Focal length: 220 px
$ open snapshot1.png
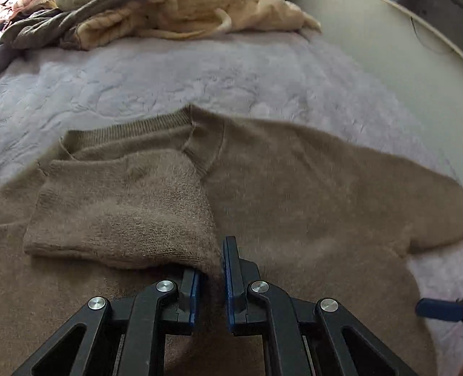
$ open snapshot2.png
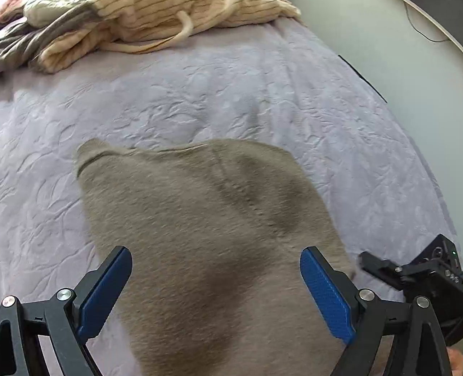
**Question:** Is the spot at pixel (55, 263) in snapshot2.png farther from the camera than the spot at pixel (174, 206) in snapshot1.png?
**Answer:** yes

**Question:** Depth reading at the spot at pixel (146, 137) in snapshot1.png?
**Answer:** 17.2 centimeters

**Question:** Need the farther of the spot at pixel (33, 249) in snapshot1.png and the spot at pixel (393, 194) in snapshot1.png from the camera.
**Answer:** the spot at pixel (393, 194) in snapshot1.png

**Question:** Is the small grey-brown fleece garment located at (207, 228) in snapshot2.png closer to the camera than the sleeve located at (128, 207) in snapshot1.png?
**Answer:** no

